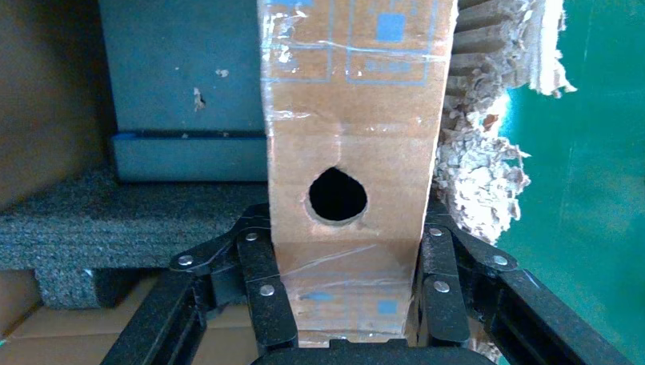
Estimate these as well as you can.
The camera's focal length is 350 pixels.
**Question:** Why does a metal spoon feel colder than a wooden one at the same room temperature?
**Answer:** Metal conducts heat away from your hand faster than wood does.

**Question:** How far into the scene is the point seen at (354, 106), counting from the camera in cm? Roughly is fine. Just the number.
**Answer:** 9

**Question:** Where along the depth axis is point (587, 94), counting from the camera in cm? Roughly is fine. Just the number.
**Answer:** 28

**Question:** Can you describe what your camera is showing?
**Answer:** A black gripper is at a piece of brown cardboard with a dark hole in it, with grey foam and a dark box-like object on the left and torn, shredded material over a green surface on the right.

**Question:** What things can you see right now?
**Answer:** Cardboard, a black gripper, grey foam, a dark blue-green object, torn whitish material, a green surface

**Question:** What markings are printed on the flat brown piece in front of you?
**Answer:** It has blue line outlines and small solid blue squares printed on it.

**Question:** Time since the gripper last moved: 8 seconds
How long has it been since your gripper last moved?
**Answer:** 8 seconds

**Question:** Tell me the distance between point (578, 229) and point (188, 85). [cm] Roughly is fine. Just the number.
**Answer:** 38

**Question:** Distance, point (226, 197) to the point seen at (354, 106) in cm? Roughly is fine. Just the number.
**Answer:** 18

